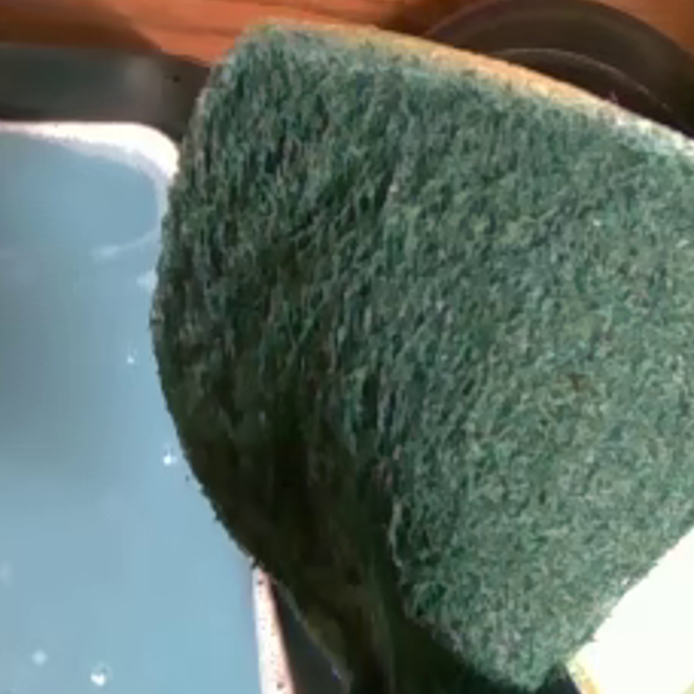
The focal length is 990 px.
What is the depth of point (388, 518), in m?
0.083
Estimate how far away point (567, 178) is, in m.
0.081
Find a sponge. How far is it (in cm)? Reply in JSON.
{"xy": [485, 357], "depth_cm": 8.1}
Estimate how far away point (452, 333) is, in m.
0.081
